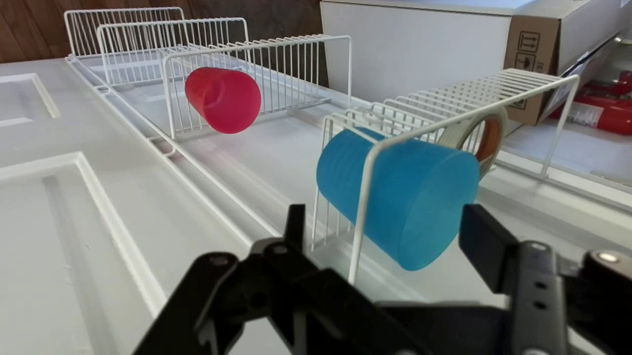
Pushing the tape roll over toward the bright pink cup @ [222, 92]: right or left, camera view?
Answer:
left
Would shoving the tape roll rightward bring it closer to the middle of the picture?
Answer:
no
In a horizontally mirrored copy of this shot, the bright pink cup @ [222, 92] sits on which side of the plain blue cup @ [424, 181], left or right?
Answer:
right
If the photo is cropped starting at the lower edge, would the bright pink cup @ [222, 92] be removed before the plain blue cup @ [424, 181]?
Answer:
no
